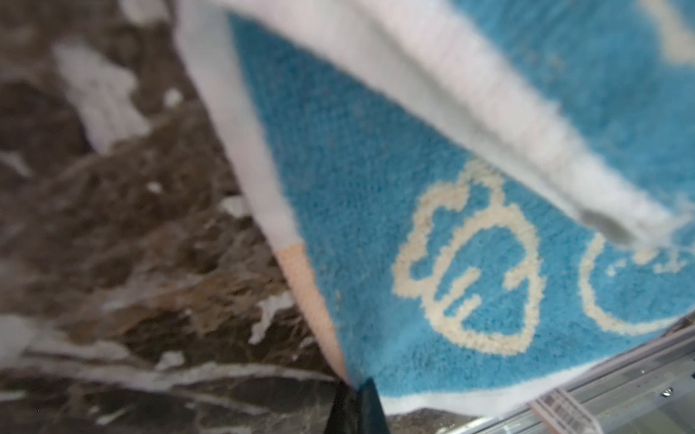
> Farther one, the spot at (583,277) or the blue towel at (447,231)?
The spot at (583,277).
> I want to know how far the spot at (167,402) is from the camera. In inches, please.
About 3 inches.
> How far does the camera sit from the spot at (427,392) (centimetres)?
About 10 centimetres.
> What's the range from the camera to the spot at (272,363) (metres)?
About 0.08 metres.
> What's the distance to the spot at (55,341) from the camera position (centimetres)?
About 6 centimetres.
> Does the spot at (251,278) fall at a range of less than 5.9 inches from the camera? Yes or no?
Yes.
